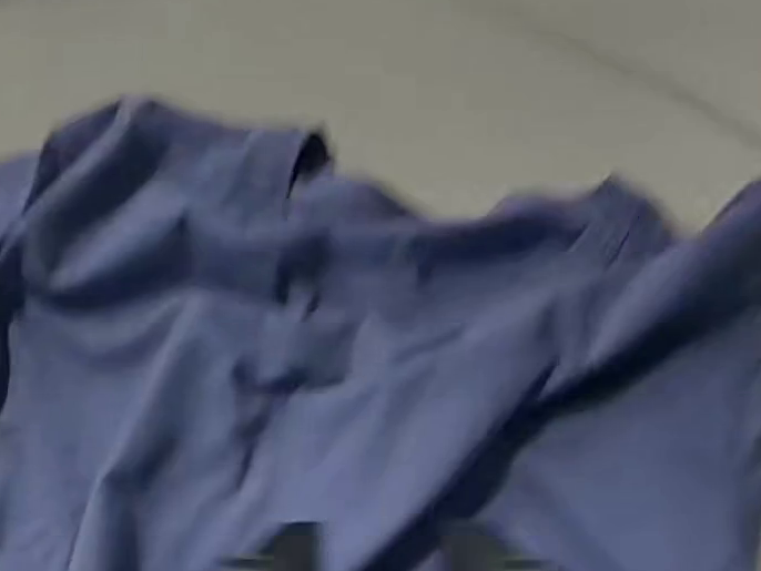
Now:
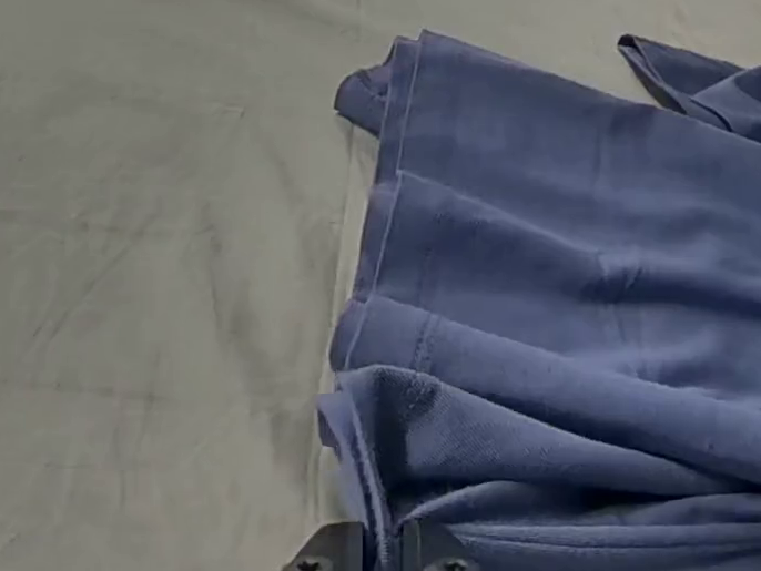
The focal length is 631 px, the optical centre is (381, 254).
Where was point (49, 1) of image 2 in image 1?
[500, 88]
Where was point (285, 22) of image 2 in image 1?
[728, 148]
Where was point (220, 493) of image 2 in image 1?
out of view
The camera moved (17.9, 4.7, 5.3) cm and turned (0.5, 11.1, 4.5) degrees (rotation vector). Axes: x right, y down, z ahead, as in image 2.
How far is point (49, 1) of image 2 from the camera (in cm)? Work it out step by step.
Match in image 1: (500, 88)
Lens distortion: too large to triangulate
Depth: about 30.6 cm
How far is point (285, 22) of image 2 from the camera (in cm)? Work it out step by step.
Match in image 1: (728, 148)
Lens distortion: too large to triangulate
Depth: about 30.8 cm
